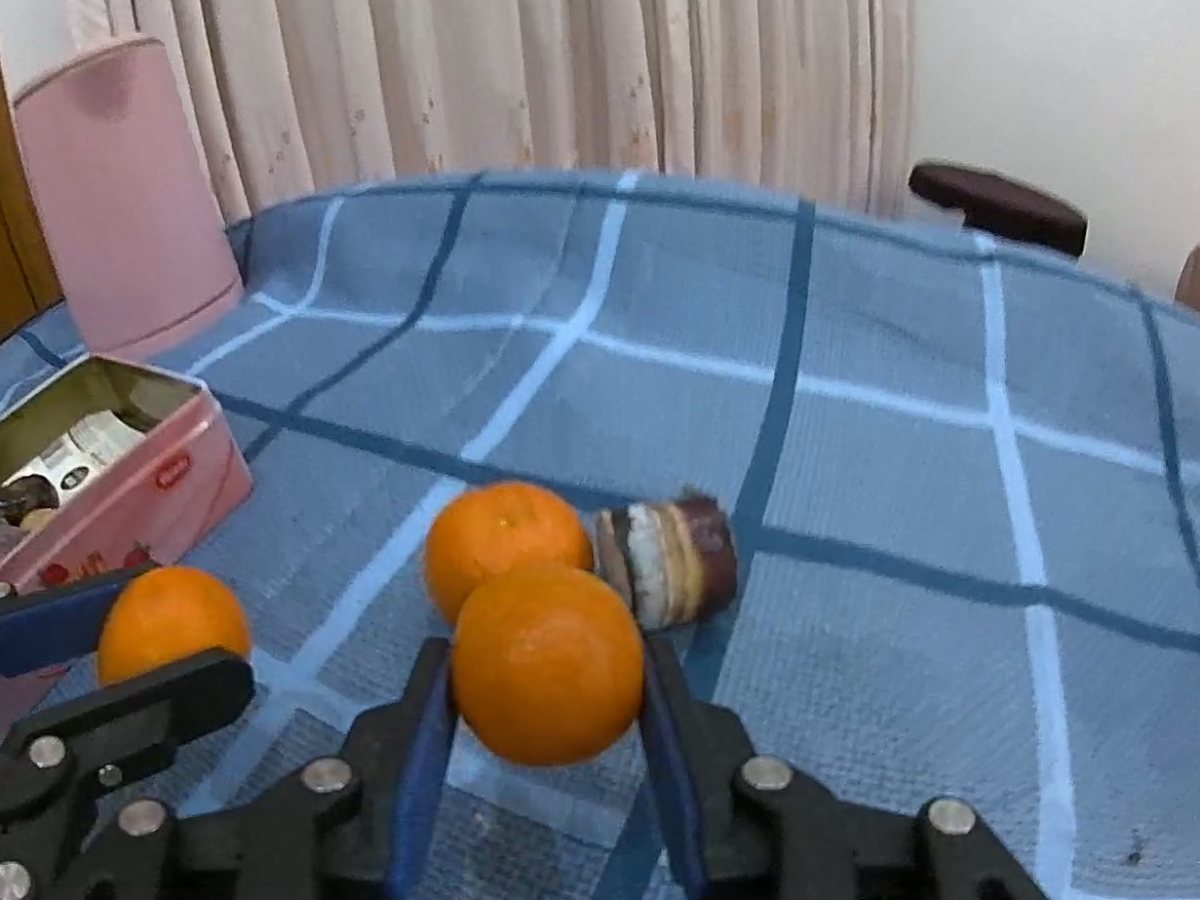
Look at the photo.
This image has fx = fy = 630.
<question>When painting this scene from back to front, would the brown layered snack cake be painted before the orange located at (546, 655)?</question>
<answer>Yes.</answer>
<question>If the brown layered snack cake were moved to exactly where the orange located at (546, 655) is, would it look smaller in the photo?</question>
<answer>No.</answer>
